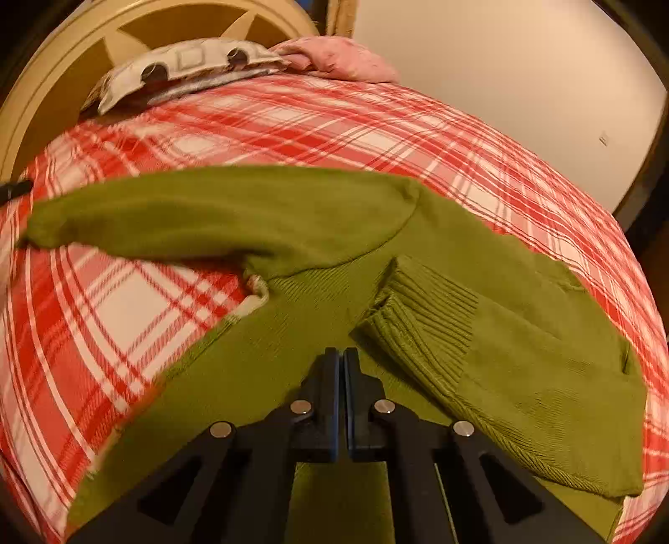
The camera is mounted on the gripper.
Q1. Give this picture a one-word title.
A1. Sweater

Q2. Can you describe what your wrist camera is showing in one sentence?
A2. A green knit sweater with one sleeve stretched out and the other folded over its front lies on a red and white plaid bed cover, with a closed black gripper in the foreground and pillows at the far end.

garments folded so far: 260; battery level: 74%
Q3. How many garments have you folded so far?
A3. 260 garments

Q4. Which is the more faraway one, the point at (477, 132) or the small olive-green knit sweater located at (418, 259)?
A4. point at (477, 132)

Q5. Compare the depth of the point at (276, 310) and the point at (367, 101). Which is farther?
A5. point at (367, 101)

